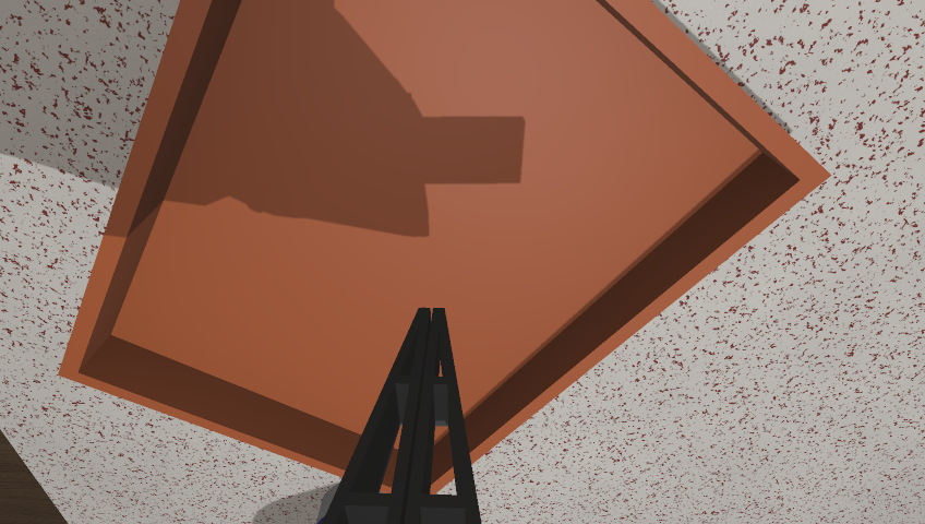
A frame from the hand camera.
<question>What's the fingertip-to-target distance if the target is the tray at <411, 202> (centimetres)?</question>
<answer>4.5 cm</answer>
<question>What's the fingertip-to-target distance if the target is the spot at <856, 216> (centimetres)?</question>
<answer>14.8 cm</answer>
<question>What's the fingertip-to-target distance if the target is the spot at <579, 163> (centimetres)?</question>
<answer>6.6 cm</answer>
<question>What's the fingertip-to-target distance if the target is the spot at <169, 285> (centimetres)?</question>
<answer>10.8 cm</answer>
